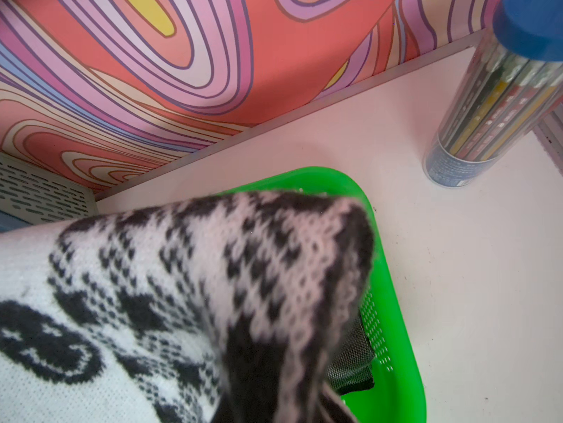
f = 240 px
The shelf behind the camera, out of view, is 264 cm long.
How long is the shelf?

264 cm

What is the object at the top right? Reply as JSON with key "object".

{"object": "clear tube of pencils with a blue lid"}

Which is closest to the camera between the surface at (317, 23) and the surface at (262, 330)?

the surface at (262, 330)

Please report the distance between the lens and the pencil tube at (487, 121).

~199 millimeters

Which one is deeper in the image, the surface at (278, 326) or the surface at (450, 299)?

the surface at (450, 299)

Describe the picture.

A black and white patterned knit fabric is held over a green basket on a pale surface, with a clear tube of pencils and a colourful swirly backdrop nearby.

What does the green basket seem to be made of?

Plastic

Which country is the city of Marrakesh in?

Marrakesh is in Morocco.

